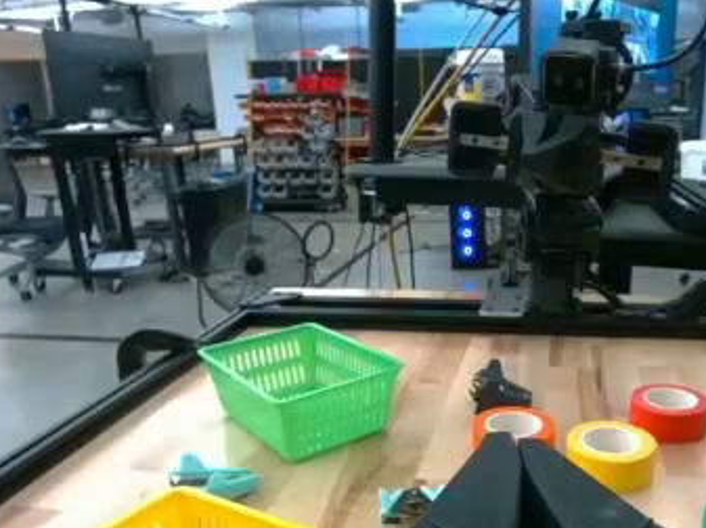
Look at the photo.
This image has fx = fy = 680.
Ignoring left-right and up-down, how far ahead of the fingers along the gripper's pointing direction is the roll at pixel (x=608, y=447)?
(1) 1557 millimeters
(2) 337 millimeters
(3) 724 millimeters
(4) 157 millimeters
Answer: 2
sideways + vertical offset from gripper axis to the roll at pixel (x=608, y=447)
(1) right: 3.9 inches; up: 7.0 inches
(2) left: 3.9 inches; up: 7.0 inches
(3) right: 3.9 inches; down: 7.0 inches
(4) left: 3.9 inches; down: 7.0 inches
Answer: 3
